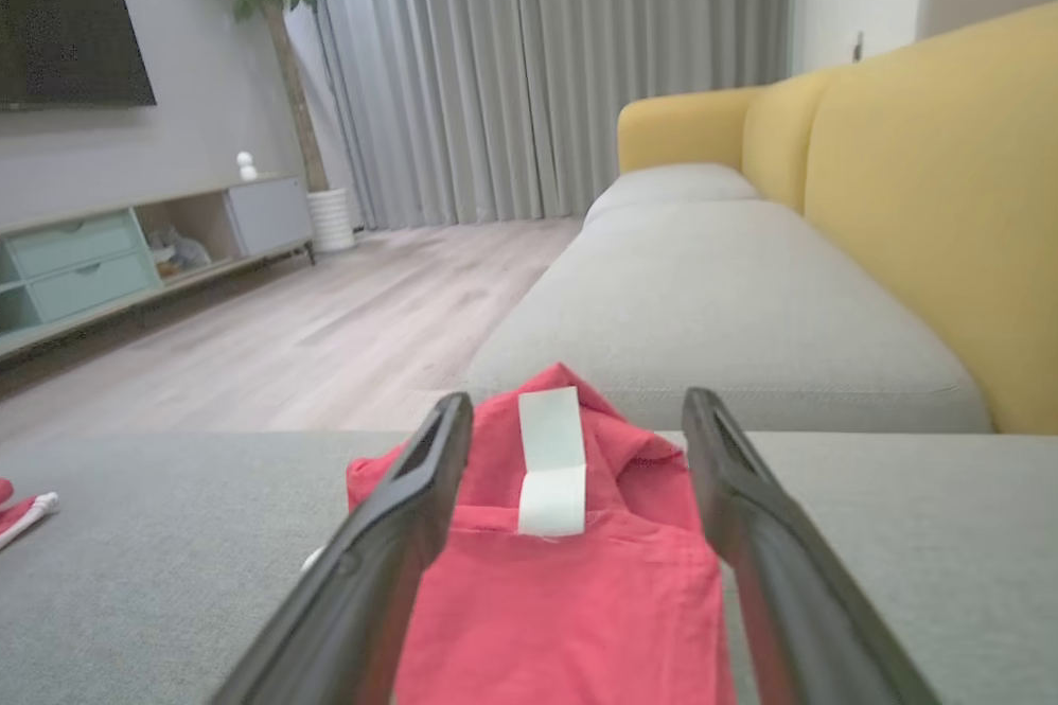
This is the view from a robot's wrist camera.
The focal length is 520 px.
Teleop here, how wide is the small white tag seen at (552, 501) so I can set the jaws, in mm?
That'd be about 25mm.

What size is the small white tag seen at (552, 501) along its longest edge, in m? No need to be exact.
That's around 0.06m.

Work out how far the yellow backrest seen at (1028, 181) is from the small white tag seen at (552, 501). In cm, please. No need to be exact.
The distance is about 56cm.

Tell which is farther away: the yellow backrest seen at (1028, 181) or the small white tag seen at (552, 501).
The yellow backrest is farther.

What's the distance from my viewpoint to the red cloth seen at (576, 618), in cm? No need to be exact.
It's 19cm away.

